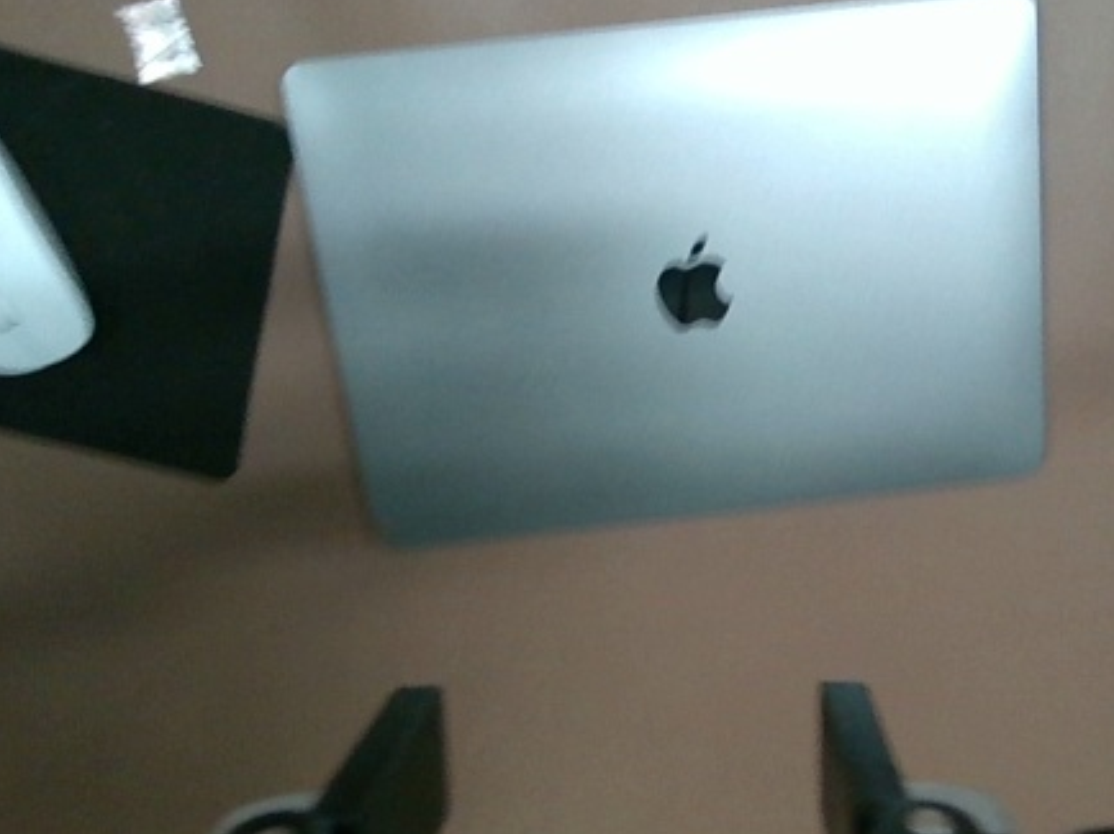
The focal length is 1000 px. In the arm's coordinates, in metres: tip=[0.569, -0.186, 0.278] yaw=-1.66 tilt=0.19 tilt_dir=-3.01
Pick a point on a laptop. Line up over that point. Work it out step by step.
Laptop: pixel (678, 268)
Spot straight below the gripper: (643, 330)
Gap right in the image ≈ 0.016 m
Gap up in the image ≈ 0.028 m
Image right, in the arm's axes = (cos(yaw), sin(yaw)) = (cos(-1.66), sin(-1.66)) = (-0.089, -0.996)
Image up, in the arm's axes = (-sin(yaw), cos(yaw)) = (0.996, -0.089)
Move = gap right × image right + gap up × image up = 0.016 × (-0.089, -0.996) + 0.028 × (0.996, -0.089) = (0.026, -0.018) m
New position = tip + move = (0.569, -0.186) + (0.026, -0.018) = (0.595, -0.204) m
Distance to move = √(0.026² + (-0.018)²) = 0.032 m
Lined up before moving (within 0.02 m)? 0.032 ≥ 0.02, so no
